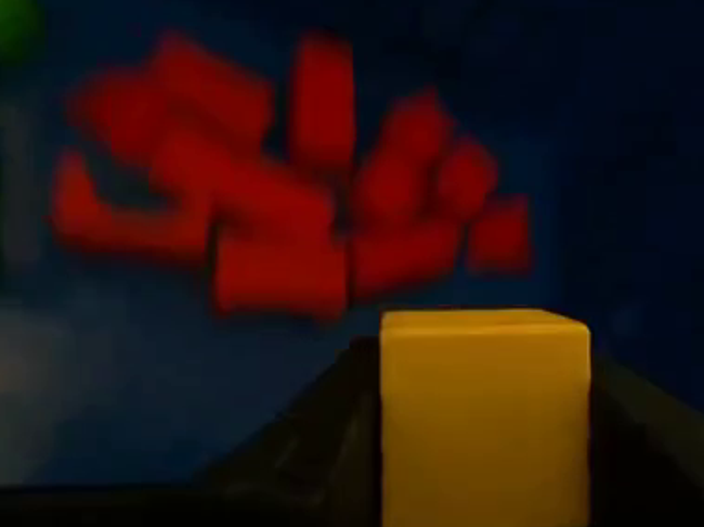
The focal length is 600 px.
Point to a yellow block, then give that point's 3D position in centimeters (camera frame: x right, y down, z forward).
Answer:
[485, 418], at (2.0, 2.3, 8.9)

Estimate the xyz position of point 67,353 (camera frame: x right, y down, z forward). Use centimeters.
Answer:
(-12.2, 3.9, 27.0)

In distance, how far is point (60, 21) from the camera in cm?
31.0

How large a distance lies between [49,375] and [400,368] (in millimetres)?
223

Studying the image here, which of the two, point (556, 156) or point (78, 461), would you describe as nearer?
point (78, 461)

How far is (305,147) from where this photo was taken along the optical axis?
1.015ft

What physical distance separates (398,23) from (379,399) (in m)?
0.293

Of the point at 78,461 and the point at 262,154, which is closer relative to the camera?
the point at 78,461

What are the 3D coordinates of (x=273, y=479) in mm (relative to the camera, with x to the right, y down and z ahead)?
(-7, 21, 59)

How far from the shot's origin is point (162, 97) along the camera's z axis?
0.991 feet

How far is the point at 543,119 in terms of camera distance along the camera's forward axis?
38.8 centimetres

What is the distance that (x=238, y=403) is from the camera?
0.941ft

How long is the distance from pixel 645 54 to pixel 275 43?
207 millimetres

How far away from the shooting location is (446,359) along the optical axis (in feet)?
0.293

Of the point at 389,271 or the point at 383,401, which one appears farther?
the point at 389,271

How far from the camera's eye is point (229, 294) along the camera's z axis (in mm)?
284

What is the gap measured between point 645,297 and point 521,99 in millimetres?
154

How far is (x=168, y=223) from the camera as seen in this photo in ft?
0.927
